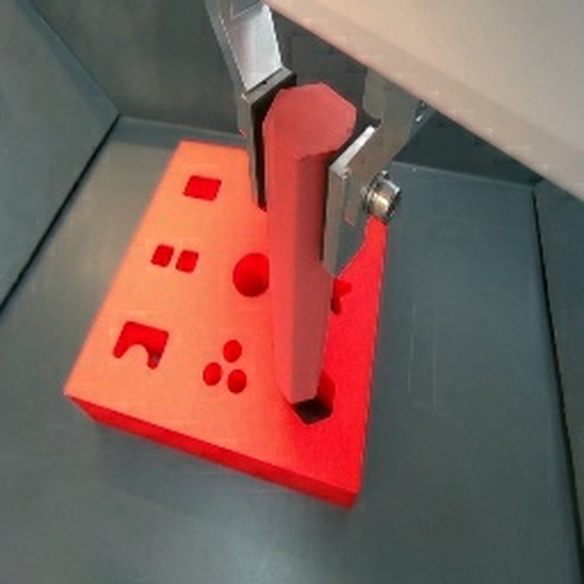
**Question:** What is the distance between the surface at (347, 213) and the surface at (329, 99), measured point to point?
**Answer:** Around 3.3 centimeters, point to point.

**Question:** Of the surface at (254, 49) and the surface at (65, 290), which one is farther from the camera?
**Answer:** The surface at (65, 290), it's more distant.

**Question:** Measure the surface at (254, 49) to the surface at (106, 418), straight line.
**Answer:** Roughly 25.8 centimeters.

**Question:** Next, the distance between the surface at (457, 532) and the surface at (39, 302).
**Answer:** It's about 41.3 centimeters.

